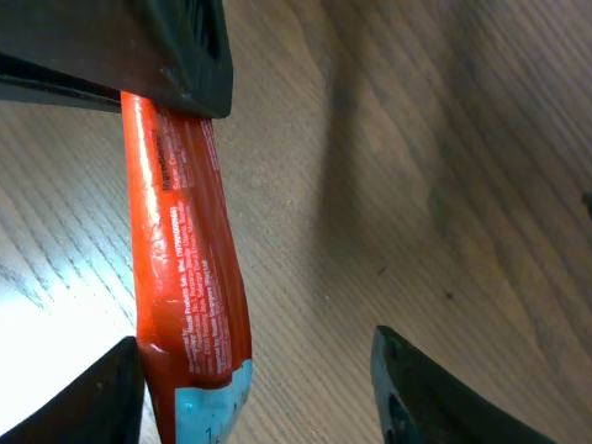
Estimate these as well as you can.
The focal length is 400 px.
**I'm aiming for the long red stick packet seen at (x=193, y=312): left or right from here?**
The long red stick packet seen at (x=193, y=312)? left.

